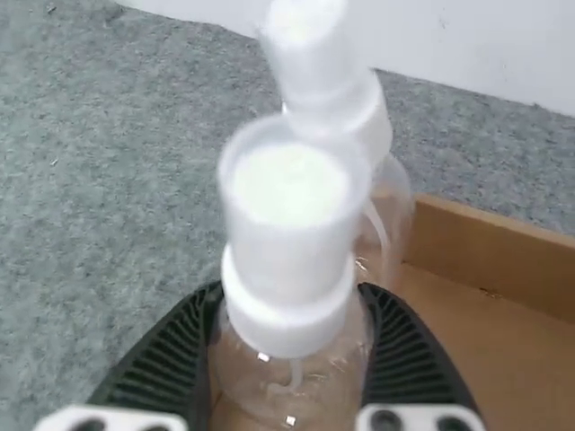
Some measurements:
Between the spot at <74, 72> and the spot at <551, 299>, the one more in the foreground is the spot at <551, 299>.
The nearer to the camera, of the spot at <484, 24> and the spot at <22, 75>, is the spot at <484, 24>.
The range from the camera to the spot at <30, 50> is 31.7 cm.
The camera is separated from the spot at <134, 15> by 33.5 cm.
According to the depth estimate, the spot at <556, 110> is 25.2 cm from the camera.
